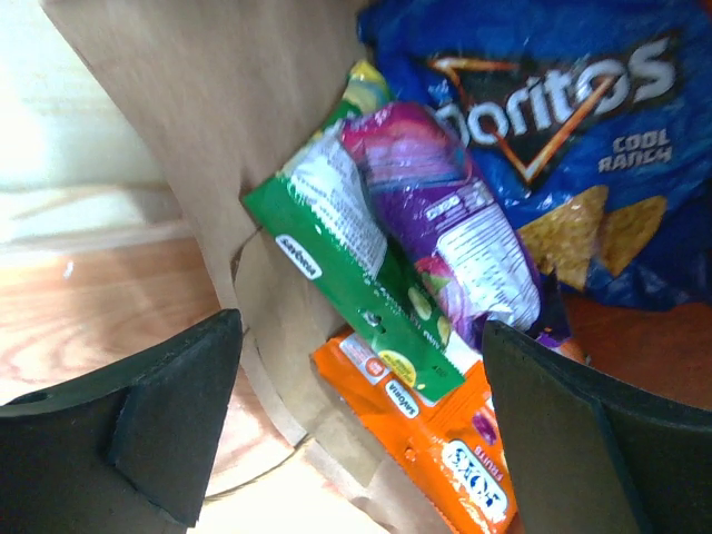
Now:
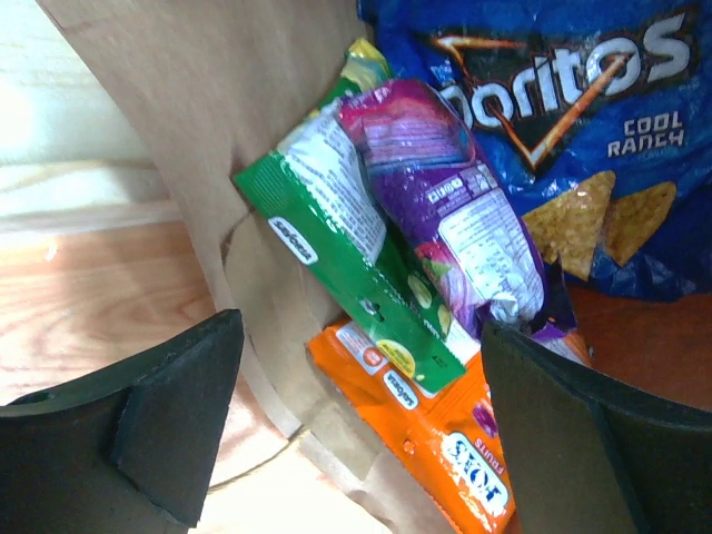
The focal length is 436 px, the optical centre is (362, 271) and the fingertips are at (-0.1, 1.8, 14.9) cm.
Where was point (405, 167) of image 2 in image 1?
[404, 186]
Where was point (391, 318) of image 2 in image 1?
[392, 330]
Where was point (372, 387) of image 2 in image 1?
[374, 396]
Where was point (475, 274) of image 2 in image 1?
[472, 287]
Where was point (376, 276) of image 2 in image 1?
[377, 289]
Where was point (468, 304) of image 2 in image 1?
[466, 315]
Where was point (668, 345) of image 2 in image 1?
[662, 353]
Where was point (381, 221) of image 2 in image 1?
[382, 237]
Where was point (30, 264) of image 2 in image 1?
[48, 280]
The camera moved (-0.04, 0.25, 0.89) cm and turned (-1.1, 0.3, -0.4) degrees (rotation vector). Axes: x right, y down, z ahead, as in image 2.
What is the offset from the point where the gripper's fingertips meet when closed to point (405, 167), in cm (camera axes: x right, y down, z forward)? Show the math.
In image 1: (404, 186)
Lens distortion: small
Without the rotation = (404, 186) rotated by (1.1, -0.3, 0.4) degrees = (402, 178)
Parallax in y = 178 - 167 = 11 px
Pixels from centre = 178 - 271 = -93 px
Depth = (focal length * move down - pixels from centre * move ahead) / parallax = (436 * 0.25 - (-93) * 0.89) / 11 = (109 - (-82.77)) / 11 = 191.77 / 11 = 17.4 cm
Right of the camera = (x - centre x) * depth / focal length = (405 - 362) * 17.4 / 436 = 1.7 cm
Down from the camera = (y - centre y) * depth / focal length = (167 - 271) * 17.4 / 436 = -4.2 cm
From the fingertips = (right, down, depth) - fingertips = (1.7, -4.2, 17.4) - (-0.1, 1.8, 14.9) = (1.8, -6.0, 2.5) cm
Between the fingers? no
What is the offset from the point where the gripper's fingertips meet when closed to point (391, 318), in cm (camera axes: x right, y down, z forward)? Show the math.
In image 1: (392, 330)
Lens distortion: small
Without the rotation = (392, 330) rotated by (1.1, -0.3, 0.4) degrees = (389, 322)
Parallax in y = 322 - 318 = 4 px, too small to triangulate
Depth by eye ~ 19.6 cm
Right of the camera = (x - centre x) * depth / focal length = (391 - 362) * 19.6 / 436 = 1.3 cm
Down from the camera = (y - centre y) * depth / focal length = (318 - 271) * 19.6 / 436 = 2.1 cm
From the fingertips = (right, down, depth) - fingertips = (1.3, 2.1, 19.6) - (-0.1, 1.8, 14.9) = (1.4, 0.3, 4.7) cm
Between the fingers? no
